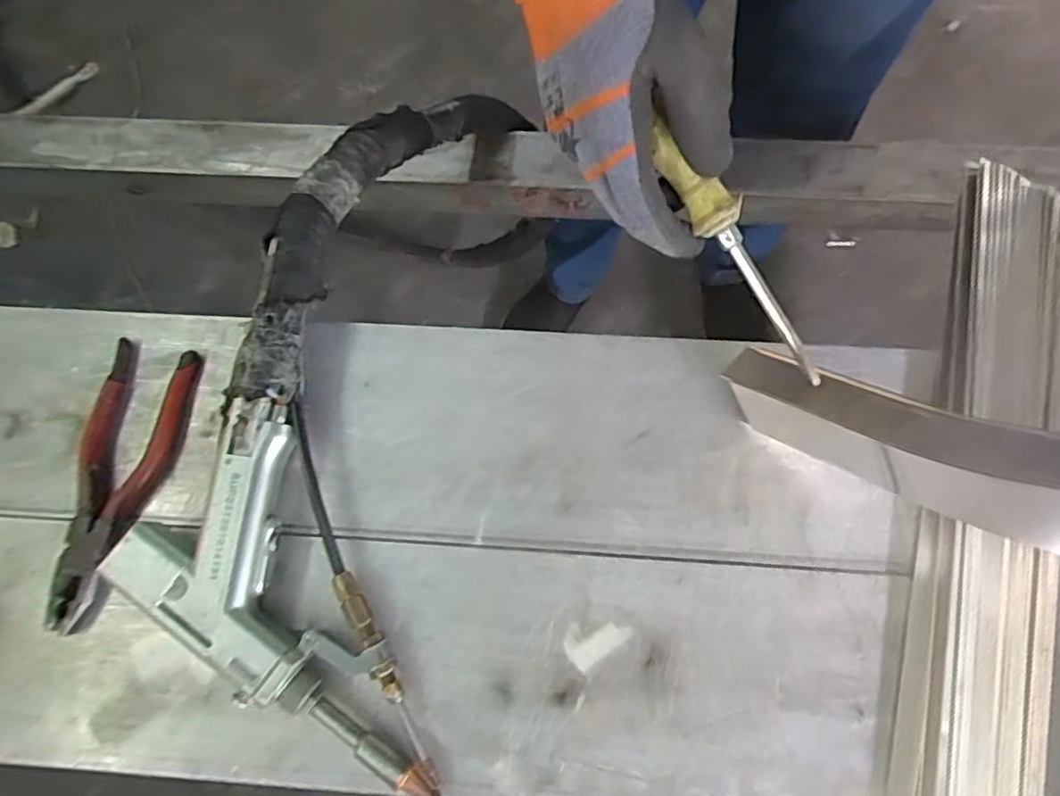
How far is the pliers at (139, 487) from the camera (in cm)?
46.1
